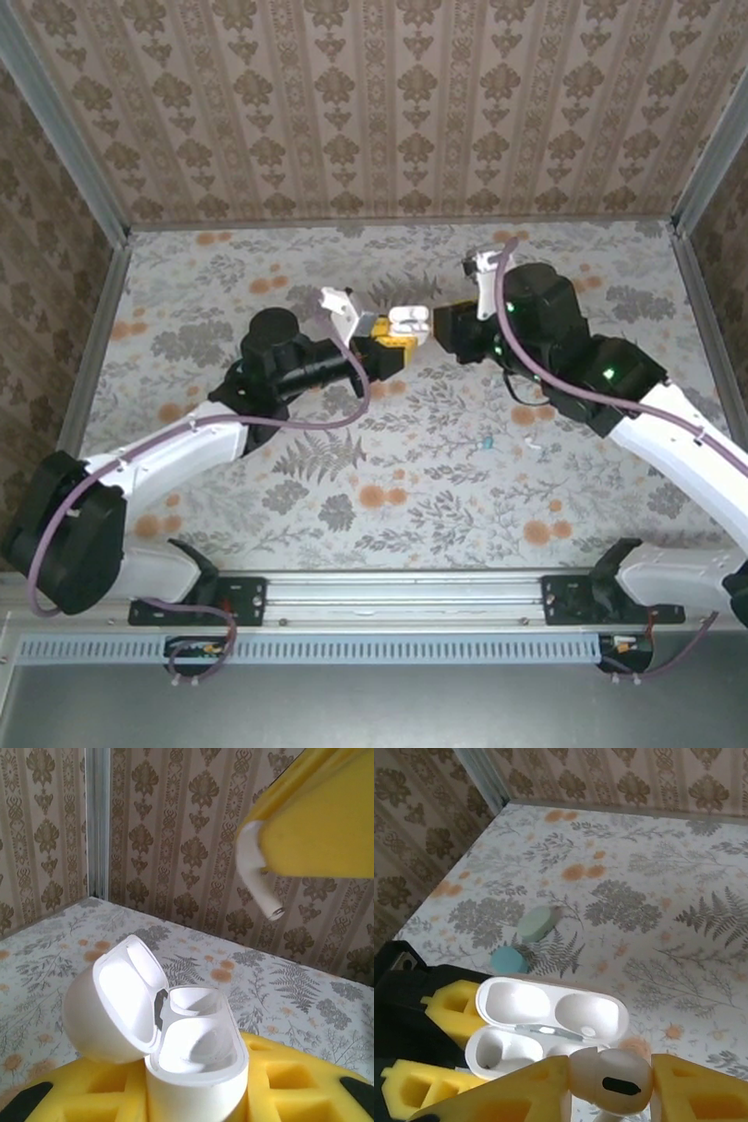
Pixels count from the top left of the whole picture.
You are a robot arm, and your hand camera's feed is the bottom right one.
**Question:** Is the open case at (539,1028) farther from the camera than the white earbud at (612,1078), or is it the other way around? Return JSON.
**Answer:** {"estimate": "open case"}

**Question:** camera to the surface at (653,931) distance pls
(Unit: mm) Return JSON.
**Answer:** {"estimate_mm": 488}

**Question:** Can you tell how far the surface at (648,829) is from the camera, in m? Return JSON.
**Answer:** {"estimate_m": 0.608}

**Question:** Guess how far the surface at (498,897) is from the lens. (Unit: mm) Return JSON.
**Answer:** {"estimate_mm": 654}

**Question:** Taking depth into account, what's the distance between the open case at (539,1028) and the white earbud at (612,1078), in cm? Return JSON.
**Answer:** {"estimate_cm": 6.4}

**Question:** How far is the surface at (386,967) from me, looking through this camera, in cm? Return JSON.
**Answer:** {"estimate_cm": 18.3}

